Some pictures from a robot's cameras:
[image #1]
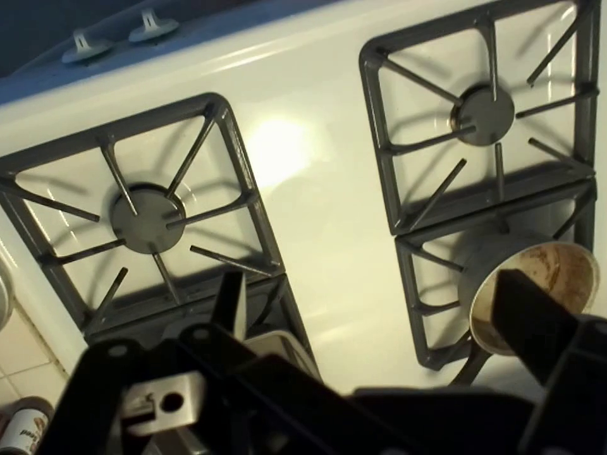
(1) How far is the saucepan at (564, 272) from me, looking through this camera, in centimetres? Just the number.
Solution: 58.6
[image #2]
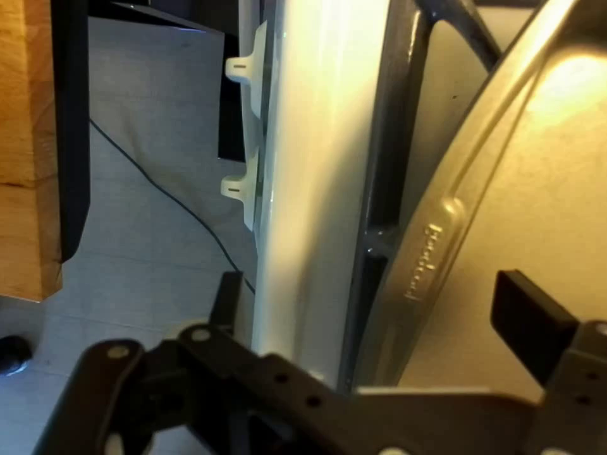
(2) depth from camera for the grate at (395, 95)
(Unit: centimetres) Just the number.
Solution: 21.3
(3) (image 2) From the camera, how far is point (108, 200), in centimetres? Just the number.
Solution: 123.8
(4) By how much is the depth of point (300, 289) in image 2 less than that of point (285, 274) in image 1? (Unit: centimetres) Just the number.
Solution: 32.4
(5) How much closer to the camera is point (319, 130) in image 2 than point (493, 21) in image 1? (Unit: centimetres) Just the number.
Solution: 26.8
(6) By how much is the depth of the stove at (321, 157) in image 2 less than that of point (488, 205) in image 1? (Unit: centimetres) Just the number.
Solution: 35.2
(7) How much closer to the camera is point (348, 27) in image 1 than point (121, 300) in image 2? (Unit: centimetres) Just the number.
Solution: 86.0
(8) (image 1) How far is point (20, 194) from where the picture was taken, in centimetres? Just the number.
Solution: 47.4
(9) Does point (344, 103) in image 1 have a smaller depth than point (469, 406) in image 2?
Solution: nope
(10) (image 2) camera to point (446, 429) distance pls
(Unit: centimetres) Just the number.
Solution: 8.7
